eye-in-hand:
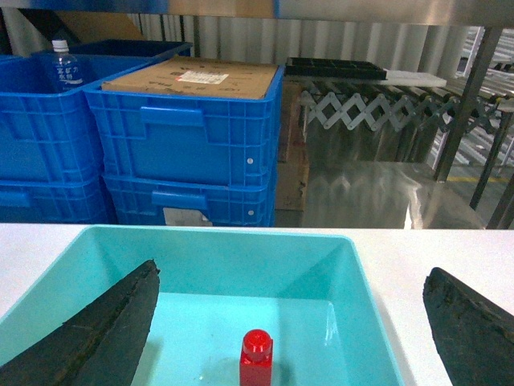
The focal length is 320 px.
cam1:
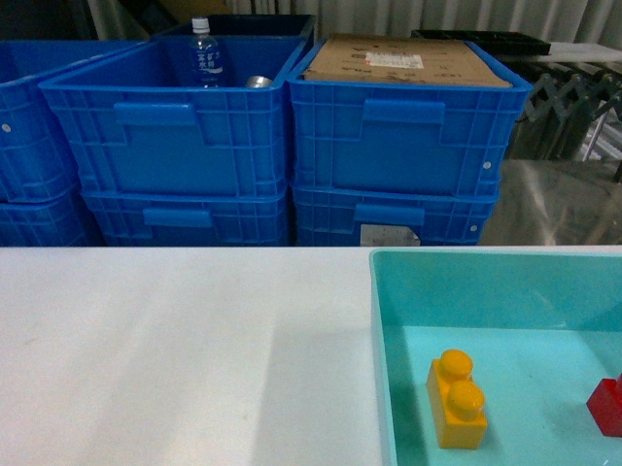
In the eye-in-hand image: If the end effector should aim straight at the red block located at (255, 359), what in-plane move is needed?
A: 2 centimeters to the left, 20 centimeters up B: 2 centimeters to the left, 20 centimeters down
B
